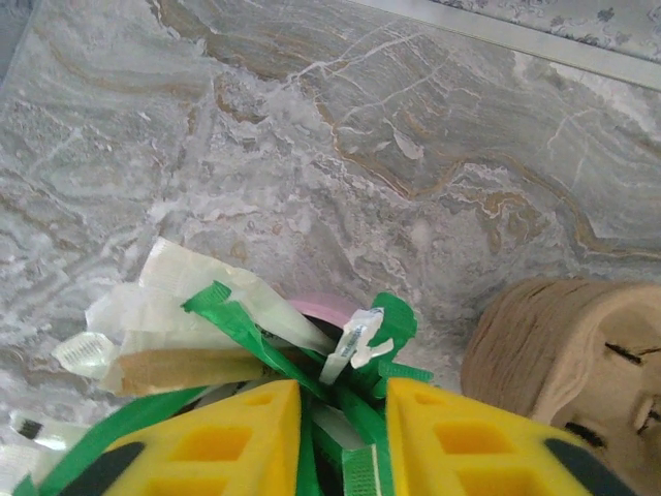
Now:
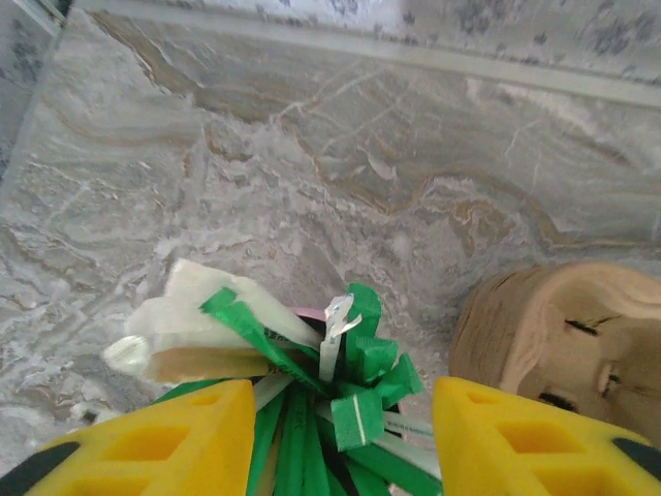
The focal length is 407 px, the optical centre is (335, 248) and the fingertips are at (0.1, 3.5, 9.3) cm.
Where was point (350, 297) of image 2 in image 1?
[379, 313]
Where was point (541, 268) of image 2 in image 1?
[587, 281]
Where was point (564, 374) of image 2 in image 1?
[597, 404]
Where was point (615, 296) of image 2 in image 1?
out of view
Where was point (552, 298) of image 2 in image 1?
[602, 322]
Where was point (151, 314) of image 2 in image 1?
[121, 305]
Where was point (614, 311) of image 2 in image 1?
out of view
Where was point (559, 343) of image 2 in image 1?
[596, 369]
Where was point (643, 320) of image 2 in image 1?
out of view
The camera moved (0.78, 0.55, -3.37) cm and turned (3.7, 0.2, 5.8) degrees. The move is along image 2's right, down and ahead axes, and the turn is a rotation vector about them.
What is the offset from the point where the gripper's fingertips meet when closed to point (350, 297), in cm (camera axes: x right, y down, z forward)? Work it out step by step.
In image 1: (379, 313)
Lens distortion: small
With the camera's turn undone = (379, 313) rotated by (-3.7, -0.2, -5.8) degrees = (386, 335)
Disparity in y = 335 − 297 = 38 px
Pixels from centre = 335 − 248 = 87 px
Depth = (focal length × move down − pixels from centre × move ahead) / disparity = (407 × 0.55 − 87 × (-3.37)) / 38 = (223.85 − (-293.19)) / 38 = 517.04 / 38 = 13.6 cm
Right of the camera = (x − centre x) × depth / focal length = (350 − 335) × 13.6 / 407 = 0.5 cm
Down from the camera = (y − centre y) × depth / focal length = (297 − 248) × 13.6 / 407 = 1.6 cm
From the fingertips = (right, down, depth) − fingertips = (0.5, 1.6, 13.6) − (0.1, 3.5, 9.3) = (0.4, -1.9, 4.3) cm
Between the fingers? no
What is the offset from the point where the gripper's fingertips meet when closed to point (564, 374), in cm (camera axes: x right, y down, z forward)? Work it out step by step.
In image 1: (597, 404)
Lens distortion: small
With the camera's turn undone = (597, 404) rotated by (-3.7, -0.2, -5.8) degrees = (618, 406)
Disparity in x = 618 − 564 = 54 px
Pixels from centre = 618 − 335 = 283 px
Depth = (focal length × move right − pixels from centre × move ahead) / disparity = (407 × 0.78 − 283 × (-3.37)) / 54 = (317.46 − (-953.71)) / 54 = 1271.17 / 54 = 23.5 cm
Right of the camera ≈ 13.4 cm
Down from the camera ≈ 7.4 cm
From the fingertips = (right, down, depth) − fingertips = (13.4, 7.4, 23.5) − (0.1, 3.5, 9.3) = (13.3, 3.9, 14.2) cm
Between the fingers? no
